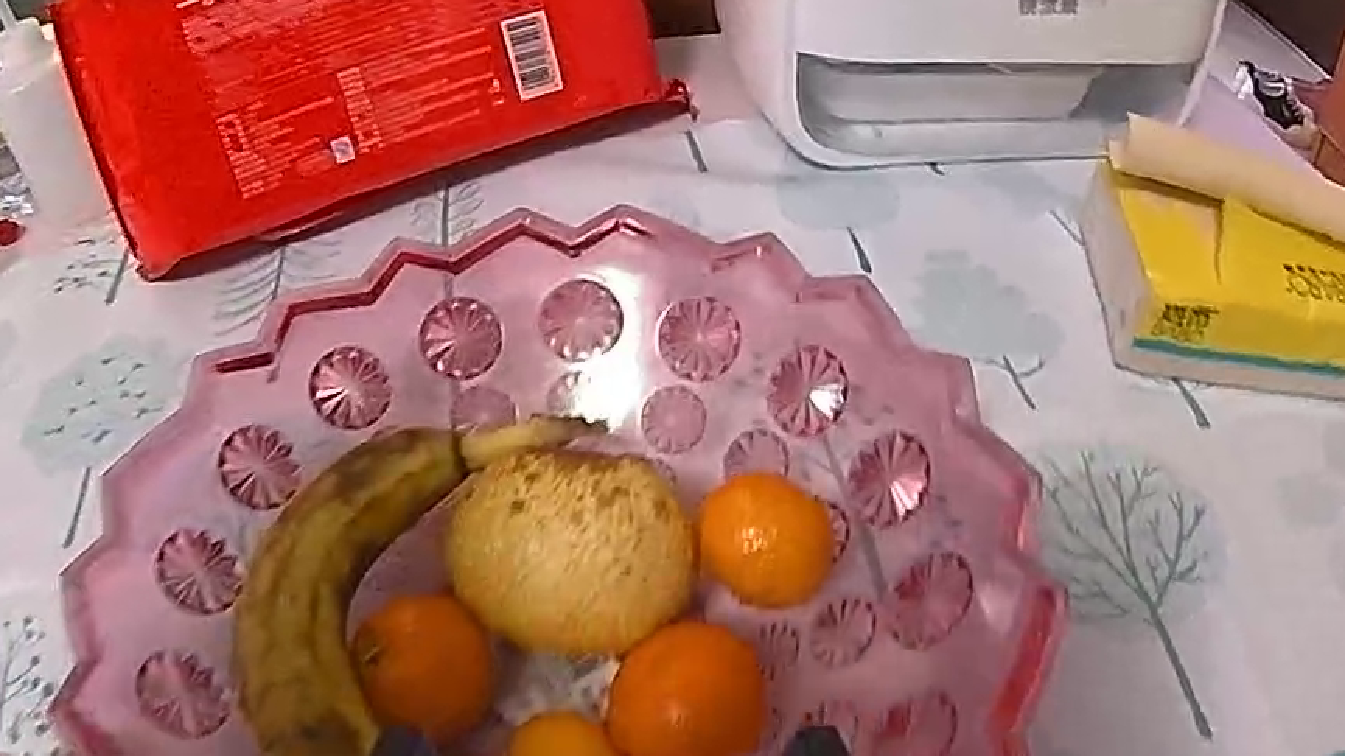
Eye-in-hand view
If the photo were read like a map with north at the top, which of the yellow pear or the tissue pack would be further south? the yellow pear
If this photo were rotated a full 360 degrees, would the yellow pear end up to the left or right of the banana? right
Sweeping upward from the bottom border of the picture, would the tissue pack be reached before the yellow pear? no
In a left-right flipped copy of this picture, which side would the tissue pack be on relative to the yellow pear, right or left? left
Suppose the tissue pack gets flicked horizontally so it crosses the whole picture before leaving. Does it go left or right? left
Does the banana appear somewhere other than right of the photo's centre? yes
